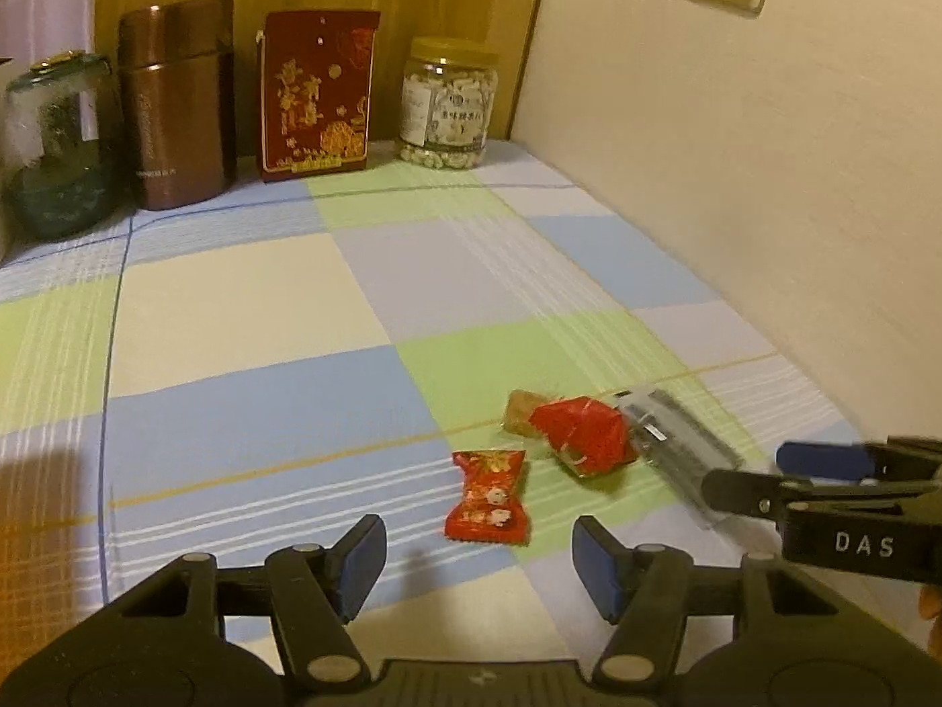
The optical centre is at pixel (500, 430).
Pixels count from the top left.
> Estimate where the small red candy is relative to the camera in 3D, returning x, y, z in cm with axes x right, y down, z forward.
(0.3, 3.8, 20.3)
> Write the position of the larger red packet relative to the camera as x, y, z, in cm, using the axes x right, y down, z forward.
(4.5, 1.4, 20.9)
